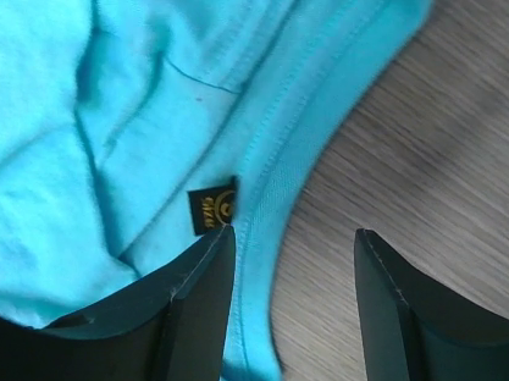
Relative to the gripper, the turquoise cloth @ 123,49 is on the left.
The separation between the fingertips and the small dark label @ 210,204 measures 1.3 in.
